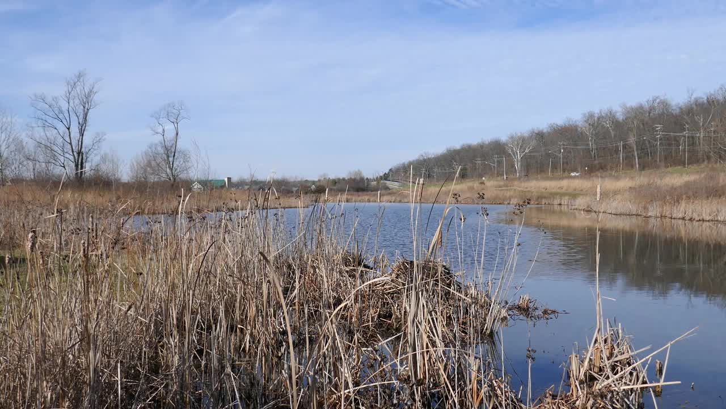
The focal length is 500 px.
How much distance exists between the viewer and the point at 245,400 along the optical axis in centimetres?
311

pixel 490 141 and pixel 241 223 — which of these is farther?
pixel 490 141

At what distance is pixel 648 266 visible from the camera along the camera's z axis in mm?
9094

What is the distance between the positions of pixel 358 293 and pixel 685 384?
265cm

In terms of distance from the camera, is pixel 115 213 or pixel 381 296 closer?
pixel 115 213

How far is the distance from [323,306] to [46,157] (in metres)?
33.1

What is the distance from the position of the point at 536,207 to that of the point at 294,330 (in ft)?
82.9

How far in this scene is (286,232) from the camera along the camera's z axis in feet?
21.3

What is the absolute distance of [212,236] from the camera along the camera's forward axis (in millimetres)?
4430

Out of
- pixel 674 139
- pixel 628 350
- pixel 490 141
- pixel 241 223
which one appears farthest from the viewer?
pixel 490 141

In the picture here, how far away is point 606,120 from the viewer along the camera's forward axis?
6266cm

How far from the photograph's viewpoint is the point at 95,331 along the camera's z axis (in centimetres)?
224

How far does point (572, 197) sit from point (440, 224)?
2680 cm

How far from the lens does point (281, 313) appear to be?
12.1 ft

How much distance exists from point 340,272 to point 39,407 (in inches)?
143

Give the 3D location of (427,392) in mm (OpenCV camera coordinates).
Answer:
(394, 1136, 3055)

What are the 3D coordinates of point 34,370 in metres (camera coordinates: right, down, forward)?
(-1.52, 0.77, 2.33)

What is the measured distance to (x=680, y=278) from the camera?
8102mm

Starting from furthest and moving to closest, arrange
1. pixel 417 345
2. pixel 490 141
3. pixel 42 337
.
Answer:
pixel 490 141 > pixel 417 345 > pixel 42 337

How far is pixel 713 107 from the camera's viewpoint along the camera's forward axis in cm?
4762

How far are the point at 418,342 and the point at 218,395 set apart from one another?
1.23 meters

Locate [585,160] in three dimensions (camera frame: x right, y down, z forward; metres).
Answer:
(24.41, -4.82, 55.25)
